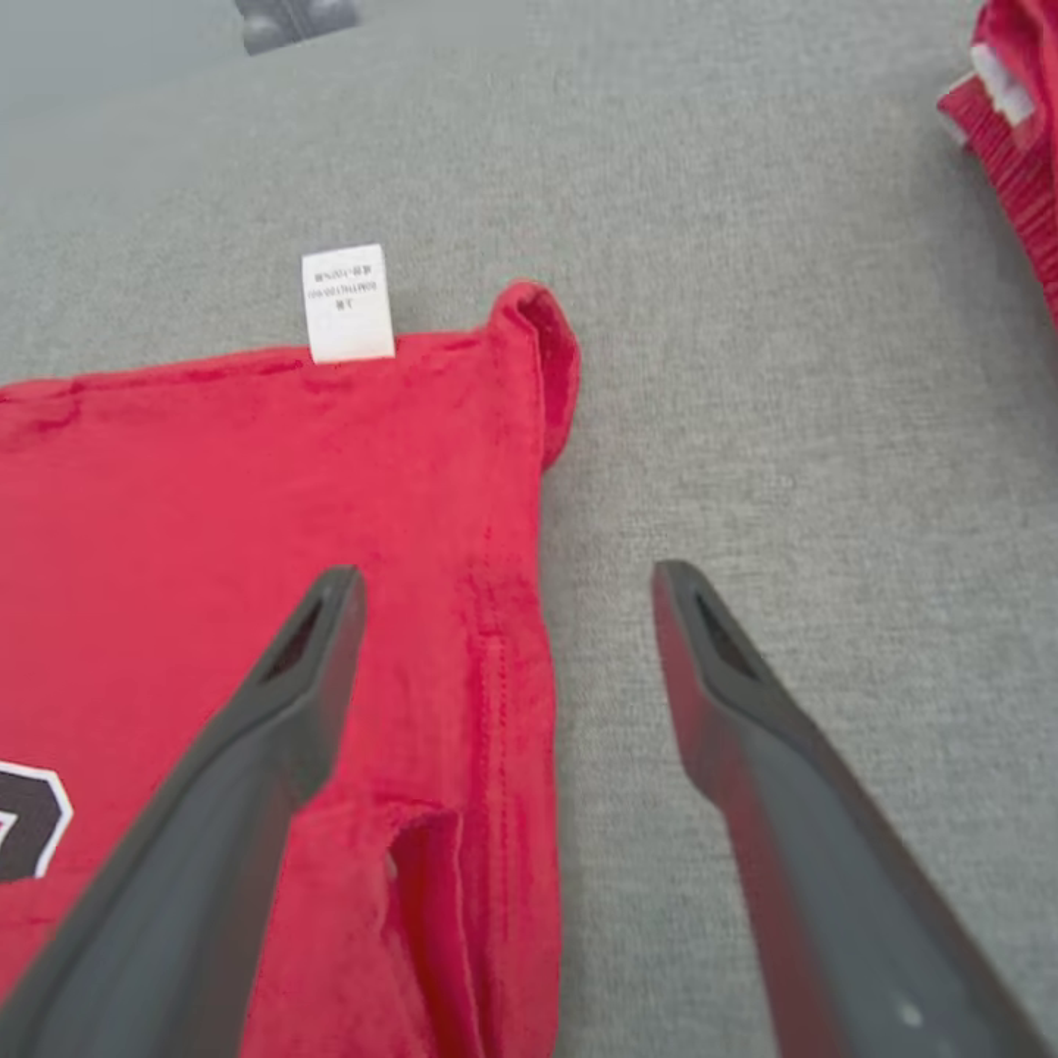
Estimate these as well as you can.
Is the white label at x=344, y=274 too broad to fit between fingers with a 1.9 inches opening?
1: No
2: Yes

1

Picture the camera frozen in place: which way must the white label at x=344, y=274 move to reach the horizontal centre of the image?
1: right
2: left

1

